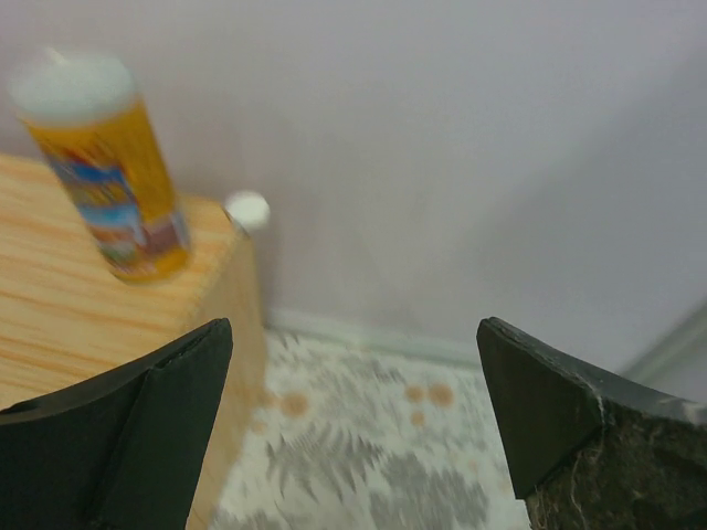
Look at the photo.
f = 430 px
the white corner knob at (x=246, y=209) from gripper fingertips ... 10 in
